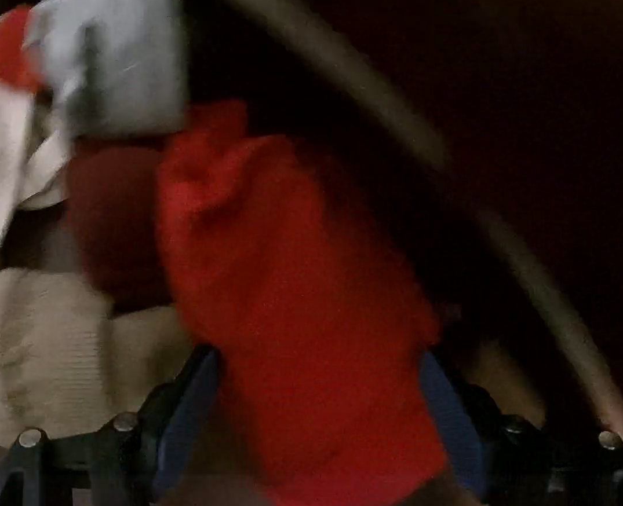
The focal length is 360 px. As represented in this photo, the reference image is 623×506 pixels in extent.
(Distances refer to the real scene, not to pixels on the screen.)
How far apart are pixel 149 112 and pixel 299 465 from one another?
0.375 feet

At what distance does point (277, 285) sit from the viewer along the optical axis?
97 mm

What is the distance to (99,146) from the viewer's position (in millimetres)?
93

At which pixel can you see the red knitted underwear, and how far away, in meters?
[290, 276], 0.097 meters

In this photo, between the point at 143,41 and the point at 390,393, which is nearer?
the point at 143,41

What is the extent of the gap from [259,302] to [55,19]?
0.113 m

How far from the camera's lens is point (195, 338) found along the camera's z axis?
10.2cm

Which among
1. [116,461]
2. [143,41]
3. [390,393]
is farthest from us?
[390,393]

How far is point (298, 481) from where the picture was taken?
0.310ft

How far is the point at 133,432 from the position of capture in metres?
0.067

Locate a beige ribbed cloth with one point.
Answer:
(35, 351)

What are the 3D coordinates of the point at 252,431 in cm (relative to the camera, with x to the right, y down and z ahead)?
(-1.8, 5.4, 9.7)

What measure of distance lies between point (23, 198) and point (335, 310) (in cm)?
11.0

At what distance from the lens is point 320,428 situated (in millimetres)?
95

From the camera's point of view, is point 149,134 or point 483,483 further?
point 149,134

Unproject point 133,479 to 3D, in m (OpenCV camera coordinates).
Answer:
(-0.037, 0.046, 0.056)

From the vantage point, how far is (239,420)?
0.099m

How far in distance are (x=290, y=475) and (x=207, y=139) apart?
10.4 centimetres

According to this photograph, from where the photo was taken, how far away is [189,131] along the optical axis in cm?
9.8
